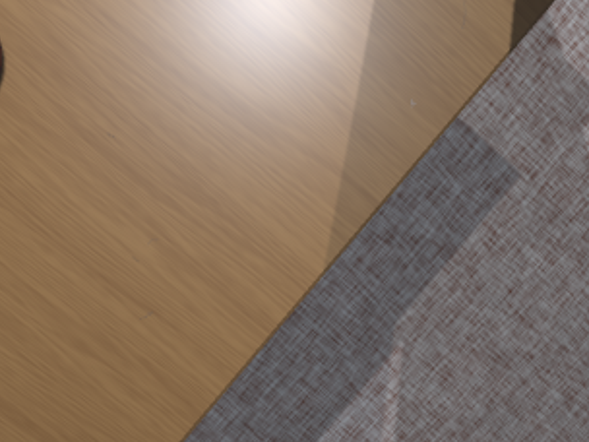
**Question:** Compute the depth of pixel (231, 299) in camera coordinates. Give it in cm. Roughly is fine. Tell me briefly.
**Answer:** About 31 centimetres.

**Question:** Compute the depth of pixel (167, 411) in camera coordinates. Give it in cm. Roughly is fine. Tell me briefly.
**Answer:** About 31 centimetres.

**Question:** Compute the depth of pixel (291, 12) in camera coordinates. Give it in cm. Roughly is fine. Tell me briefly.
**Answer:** About 32 centimetres.

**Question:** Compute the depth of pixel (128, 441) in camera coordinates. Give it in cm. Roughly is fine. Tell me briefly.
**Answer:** About 31 centimetres.

